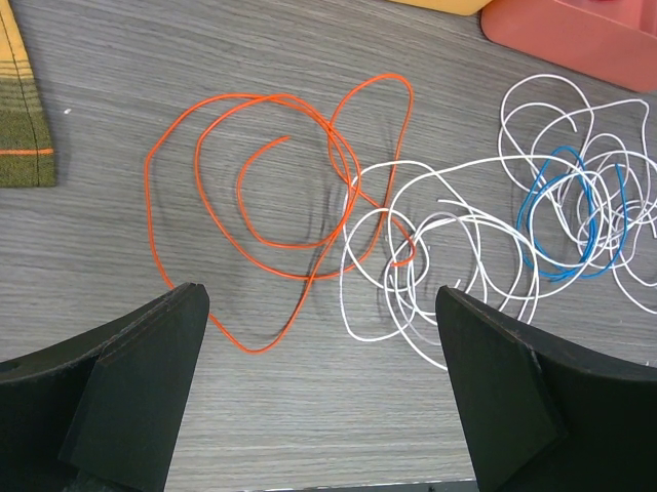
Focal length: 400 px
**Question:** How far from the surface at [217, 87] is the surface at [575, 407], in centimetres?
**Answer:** That's roughly 23.9 centimeters.

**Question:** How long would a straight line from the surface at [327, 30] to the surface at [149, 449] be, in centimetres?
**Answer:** The distance is about 25.4 centimeters.

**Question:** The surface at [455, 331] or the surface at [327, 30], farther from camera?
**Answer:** It would be the surface at [327, 30].

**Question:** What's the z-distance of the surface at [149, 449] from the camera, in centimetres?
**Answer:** Around 10.2 centimeters.

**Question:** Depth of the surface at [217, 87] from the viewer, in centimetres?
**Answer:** Roughly 24.0 centimeters from the viewpoint.

